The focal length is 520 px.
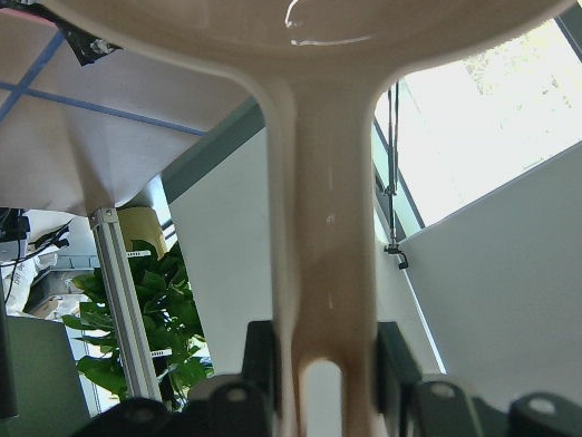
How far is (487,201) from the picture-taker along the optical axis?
61.98 inches

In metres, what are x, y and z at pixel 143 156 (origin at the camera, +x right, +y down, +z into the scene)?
(-0.195, -0.082, 0.686)

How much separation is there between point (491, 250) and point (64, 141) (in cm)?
131.1

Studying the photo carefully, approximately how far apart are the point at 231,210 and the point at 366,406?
1.915 metres

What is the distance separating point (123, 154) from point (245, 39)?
501 millimetres

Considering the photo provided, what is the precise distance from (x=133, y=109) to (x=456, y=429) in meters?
0.561

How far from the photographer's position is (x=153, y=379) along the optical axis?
0.725 m

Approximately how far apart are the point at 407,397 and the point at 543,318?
1496 millimetres

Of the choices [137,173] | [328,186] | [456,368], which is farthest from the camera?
[456,368]

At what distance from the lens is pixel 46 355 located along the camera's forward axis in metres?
0.893

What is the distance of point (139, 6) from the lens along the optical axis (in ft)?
0.641

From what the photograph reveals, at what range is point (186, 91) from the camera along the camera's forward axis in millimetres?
590

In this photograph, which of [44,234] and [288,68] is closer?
[288,68]

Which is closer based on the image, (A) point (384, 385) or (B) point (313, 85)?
(A) point (384, 385)

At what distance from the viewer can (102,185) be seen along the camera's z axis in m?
0.721

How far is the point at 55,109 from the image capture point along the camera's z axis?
0.544 metres

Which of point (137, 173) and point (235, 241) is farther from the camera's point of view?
point (235, 241)

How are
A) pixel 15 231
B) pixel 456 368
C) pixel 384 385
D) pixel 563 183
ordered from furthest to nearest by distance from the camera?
1. pixel 456 368
2. pixel 563 183
3. pixel 15 231
4. pixel 384 385

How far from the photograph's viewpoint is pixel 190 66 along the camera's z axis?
0.166 m

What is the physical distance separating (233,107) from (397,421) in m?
0.566

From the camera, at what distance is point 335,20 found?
8.10 inches

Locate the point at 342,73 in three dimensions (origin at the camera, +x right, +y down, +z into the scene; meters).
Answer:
(0.016, -0.046, 0.165)

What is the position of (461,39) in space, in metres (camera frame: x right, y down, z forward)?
(0.056, -0.059, 0.172)
